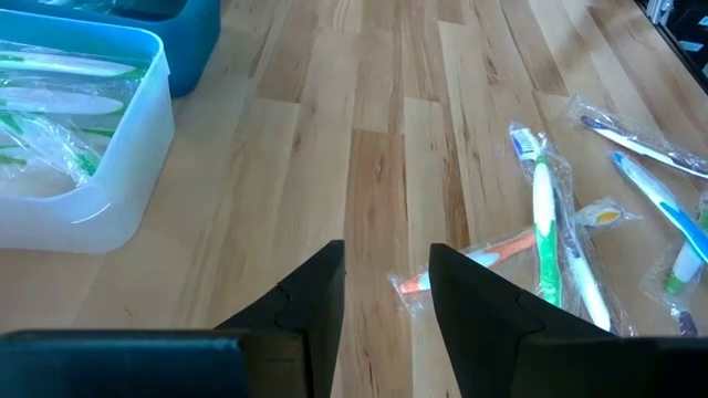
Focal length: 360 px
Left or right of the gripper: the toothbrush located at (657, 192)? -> right
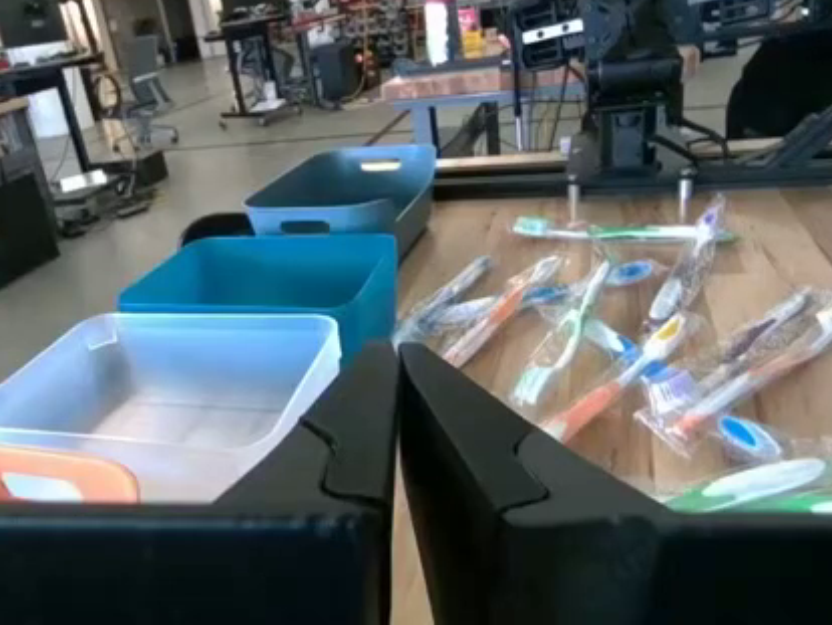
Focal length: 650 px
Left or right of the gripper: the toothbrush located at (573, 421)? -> right
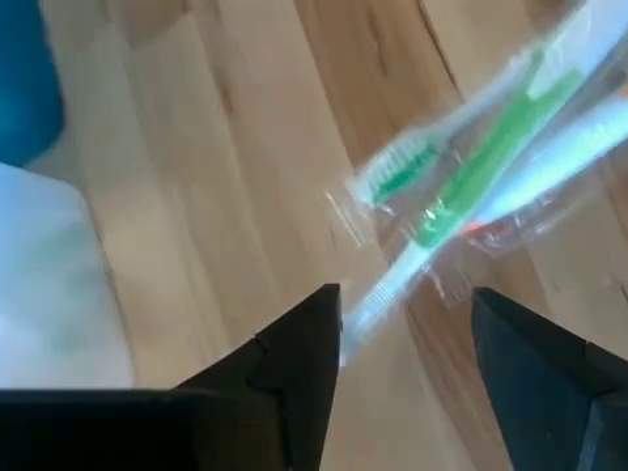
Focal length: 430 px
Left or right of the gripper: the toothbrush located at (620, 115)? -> right
